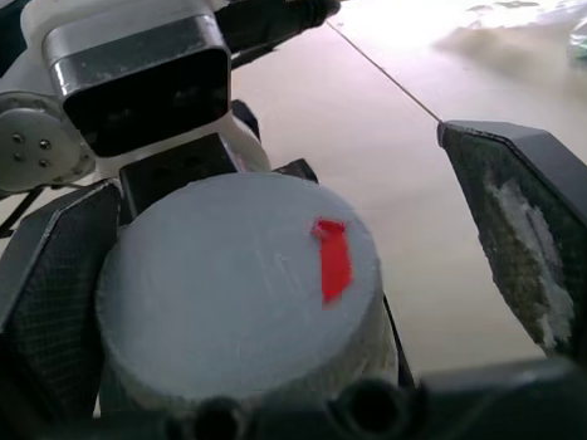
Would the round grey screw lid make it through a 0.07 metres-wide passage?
yes
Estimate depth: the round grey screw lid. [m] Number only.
0.083
